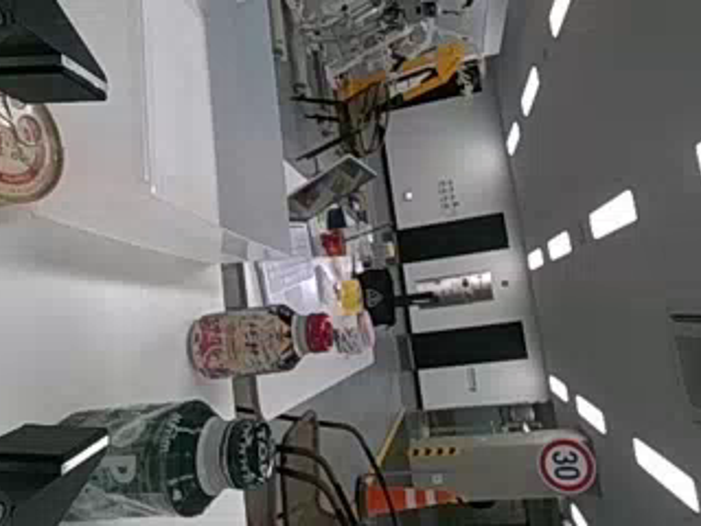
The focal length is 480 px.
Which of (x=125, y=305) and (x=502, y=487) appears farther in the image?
(x=502, y=487)

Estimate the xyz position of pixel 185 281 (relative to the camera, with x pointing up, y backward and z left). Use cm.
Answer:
(-1.8, -45.1, 15.9)

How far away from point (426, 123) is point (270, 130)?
724.2 cm

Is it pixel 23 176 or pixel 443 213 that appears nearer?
pixel 23 176

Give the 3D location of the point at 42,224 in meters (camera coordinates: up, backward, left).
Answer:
(0.025, -0.295, 0.198)

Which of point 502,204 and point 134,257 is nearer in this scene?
point 134,257

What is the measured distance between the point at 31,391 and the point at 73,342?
0.043m

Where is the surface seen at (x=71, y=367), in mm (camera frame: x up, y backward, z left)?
(-68, -300, 182)

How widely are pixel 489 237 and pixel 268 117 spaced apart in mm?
6941

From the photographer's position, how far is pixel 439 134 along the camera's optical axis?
736.1 centimetres

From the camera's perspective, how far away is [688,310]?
3.121 metres

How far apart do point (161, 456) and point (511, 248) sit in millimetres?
7330

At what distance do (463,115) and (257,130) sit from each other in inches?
289.26

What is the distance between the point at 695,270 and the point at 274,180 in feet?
10.940

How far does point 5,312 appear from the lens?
0.850 feet

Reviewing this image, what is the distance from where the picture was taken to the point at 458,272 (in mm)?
7200

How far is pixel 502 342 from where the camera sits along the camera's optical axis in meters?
7.100

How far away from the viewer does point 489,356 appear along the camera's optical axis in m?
7.114

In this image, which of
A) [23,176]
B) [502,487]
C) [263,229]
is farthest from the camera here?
[502,487]

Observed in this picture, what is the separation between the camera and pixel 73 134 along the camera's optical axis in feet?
0.928

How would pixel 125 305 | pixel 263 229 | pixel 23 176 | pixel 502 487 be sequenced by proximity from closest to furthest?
pixel 23 176, pixel 125 305, pixel 263 229, pixel 502 487

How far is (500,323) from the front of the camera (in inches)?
281.96

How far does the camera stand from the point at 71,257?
0.315m
